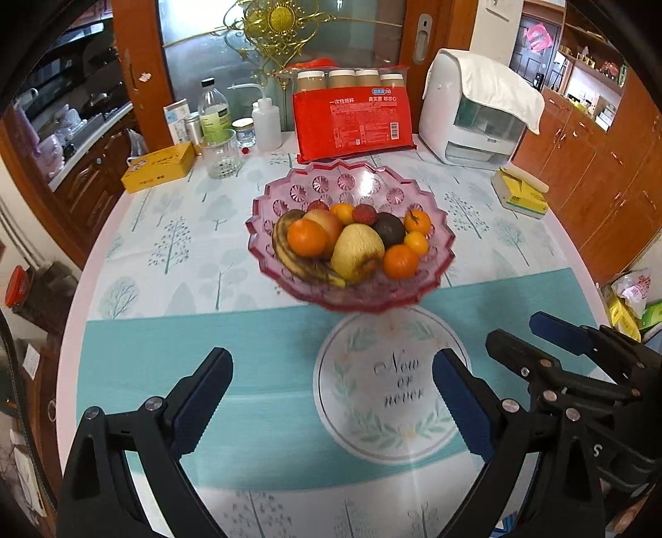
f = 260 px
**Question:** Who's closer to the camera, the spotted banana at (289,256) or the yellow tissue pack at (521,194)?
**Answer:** The closer one is the spotted banana.

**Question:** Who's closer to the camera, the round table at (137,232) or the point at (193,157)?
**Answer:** The closer one is the round table at (137,232).

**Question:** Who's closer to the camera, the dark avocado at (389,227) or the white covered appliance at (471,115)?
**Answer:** The closer one is the dark avocado.

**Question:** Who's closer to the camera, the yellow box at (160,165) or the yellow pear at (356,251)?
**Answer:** The closer one is the yellow pear.

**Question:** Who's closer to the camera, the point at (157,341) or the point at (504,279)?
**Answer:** The closer one is the point at (157,341).

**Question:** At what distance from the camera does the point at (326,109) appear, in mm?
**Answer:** Estimated at 415 mm.

